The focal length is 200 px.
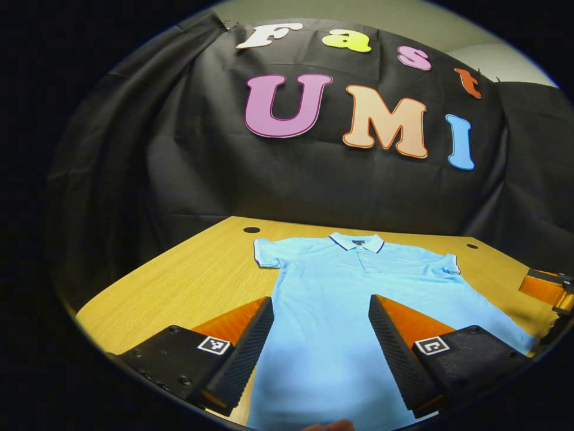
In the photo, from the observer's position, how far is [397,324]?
0.084 metres

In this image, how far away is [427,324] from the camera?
0.073 meters

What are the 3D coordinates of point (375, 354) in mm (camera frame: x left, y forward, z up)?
(-90, 145, -181)

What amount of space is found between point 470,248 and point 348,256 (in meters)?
0.473

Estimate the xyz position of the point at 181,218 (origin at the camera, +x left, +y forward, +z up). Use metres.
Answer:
(0.431, 0.691, -0.009)

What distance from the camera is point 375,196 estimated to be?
59.7cm

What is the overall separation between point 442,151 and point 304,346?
0.799 m

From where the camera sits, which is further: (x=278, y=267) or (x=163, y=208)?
(x=163, y=208)

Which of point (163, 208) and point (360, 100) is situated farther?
point (163, 208)

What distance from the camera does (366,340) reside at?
0.559 ft

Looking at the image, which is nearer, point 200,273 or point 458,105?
point 200,273

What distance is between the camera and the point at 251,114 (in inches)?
23.63

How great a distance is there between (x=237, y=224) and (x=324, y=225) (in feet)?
0.982

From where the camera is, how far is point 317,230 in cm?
61.8

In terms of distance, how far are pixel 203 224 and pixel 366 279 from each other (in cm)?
61.5

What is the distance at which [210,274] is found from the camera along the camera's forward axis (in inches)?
12.95

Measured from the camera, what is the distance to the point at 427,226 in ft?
1.924

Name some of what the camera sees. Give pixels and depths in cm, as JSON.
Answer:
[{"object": "light blue polo shirt", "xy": [336, 287], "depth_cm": 30.1}, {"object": "wooden table", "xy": [198, 281], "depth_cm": 30.0}]
